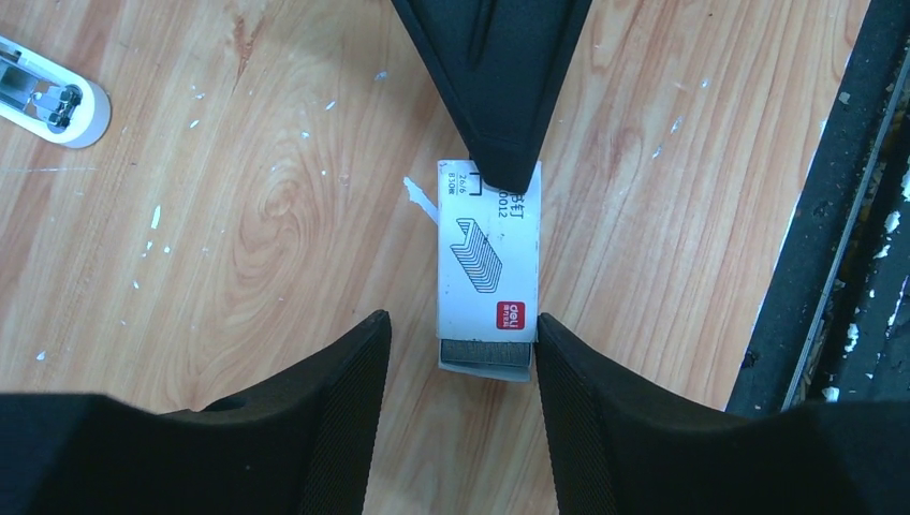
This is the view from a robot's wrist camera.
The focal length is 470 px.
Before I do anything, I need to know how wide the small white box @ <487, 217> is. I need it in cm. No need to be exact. 3 cm.
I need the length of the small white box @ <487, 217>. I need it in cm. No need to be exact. 6 cm.
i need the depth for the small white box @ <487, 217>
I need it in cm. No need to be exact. 14 cm.
